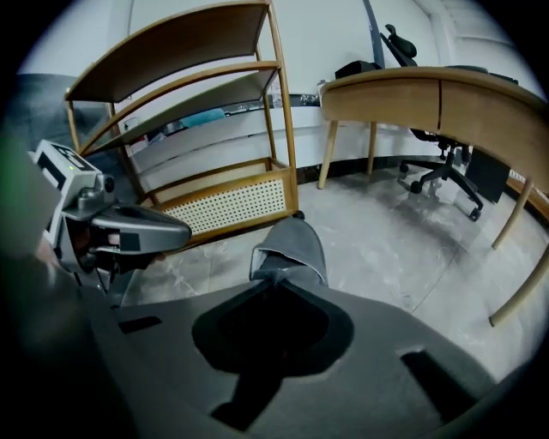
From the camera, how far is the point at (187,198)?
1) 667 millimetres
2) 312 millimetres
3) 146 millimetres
2
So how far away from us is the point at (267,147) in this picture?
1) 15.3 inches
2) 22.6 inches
2
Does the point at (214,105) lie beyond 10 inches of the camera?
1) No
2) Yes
2
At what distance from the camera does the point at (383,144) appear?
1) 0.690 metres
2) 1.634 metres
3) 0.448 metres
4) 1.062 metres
1
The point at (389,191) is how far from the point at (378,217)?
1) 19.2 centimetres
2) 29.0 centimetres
2
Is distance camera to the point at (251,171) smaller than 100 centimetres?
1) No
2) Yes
2
